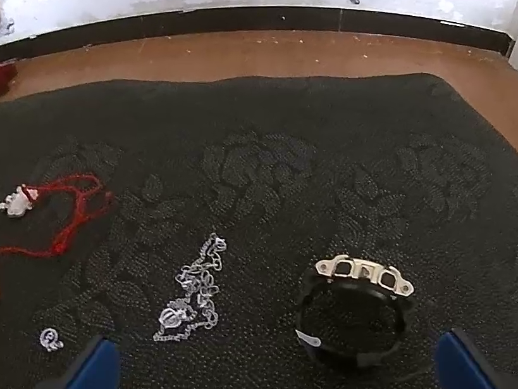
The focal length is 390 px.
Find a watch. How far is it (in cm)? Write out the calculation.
Pixel: (350, 315)
Edge pixels: (339, 369), (367, 259)
Size in the image = √((367 − 339)² + (369 − 259)²) = 114 px
Real size ≈ 6.0 cm
Depth = focal length × real size / size in the image = 390 × 6.0 / 114 = 20.5 cm
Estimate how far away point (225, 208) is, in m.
0.277
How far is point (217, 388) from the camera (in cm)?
20.0
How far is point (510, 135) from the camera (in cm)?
109.5
